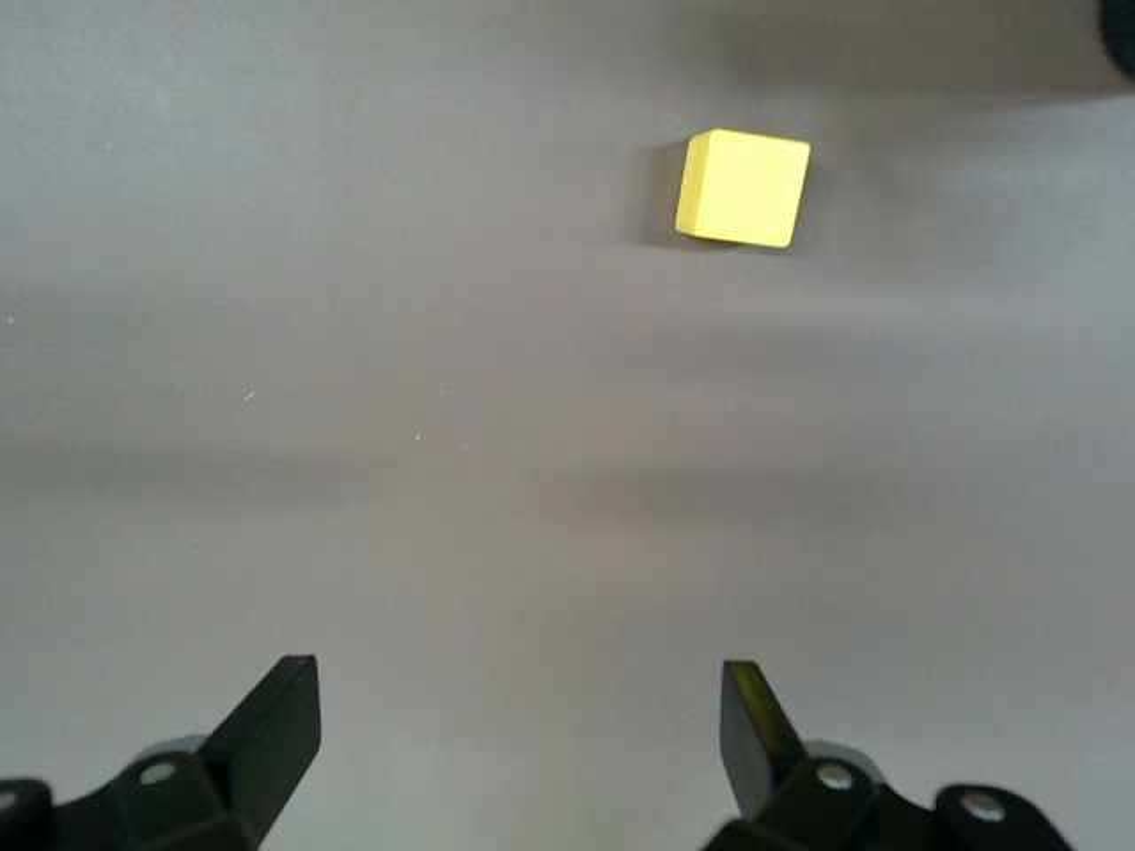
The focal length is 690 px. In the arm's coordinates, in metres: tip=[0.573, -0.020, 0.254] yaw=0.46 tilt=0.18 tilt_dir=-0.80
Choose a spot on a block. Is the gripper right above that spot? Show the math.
Block: pixel (742, 181)
Going straight down, the gripper lands at: (524, 405)
Gap right in the picture: about 0.107 m
Gap up in the picture: about 0.123 m
Picture right, in the arm's axes = (cos(yaw), sin(yaw)) = (cos(0.46), sin(0.46)) = (0.896, 0.444)
Picture up, in the arm's axes = (-sin(yaw), cos(yaw)) = (-0.444, 0.896)
Move = gap right * picture right + gap up * picture up = 0.107 * (0.896, 0.444) + 0.123 * (-0.444, 0.896) = (0.041, 0.158) m
Target = tip + move = (0.573, -0.020) + (0.041, 0.158) = (0.614, 0.138) m
Length of the move = sqrt(0.041^2 + 0.158^2) = 0.163 m
Lined up (within 0.02 m)? 0.163 >= 0.02, so no
